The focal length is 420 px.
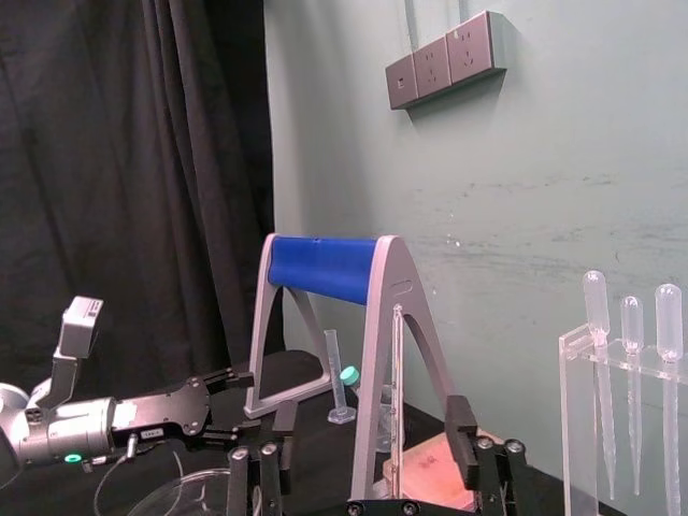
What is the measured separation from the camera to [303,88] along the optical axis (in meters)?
1.235

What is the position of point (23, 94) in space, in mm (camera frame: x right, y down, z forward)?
(-825, -434, 1065)

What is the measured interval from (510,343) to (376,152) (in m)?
0.526

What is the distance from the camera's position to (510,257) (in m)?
0.751

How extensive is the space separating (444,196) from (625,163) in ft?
1.113

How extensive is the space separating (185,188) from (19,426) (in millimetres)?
768

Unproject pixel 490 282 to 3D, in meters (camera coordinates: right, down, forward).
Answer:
(0.269, 0.033, 0.798)

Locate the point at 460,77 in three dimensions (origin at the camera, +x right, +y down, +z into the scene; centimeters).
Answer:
(19.1, -31.8, 71.6)

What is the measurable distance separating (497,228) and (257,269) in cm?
57.3

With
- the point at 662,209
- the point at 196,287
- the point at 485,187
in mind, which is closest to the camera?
the point at 662,209

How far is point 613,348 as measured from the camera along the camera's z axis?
1.056 ft

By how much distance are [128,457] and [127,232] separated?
0.904m

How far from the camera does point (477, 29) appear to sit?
2.191ft

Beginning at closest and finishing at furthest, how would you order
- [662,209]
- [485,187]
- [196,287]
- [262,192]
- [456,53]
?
[662,209] < [456,53] < [485,187] < [196,287] < [262,192]

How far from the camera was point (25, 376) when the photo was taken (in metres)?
1.124

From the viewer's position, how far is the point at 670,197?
0.534 meters

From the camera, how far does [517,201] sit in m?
0.718

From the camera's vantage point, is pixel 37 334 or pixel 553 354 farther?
pixel 37 334

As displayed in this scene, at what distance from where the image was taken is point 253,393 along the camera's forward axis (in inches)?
25.34

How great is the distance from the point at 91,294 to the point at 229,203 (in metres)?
0.511

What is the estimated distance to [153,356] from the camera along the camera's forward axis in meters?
1.224

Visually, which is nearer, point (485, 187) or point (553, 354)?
point (553, 354)

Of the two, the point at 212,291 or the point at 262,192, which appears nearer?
the point at 212,291
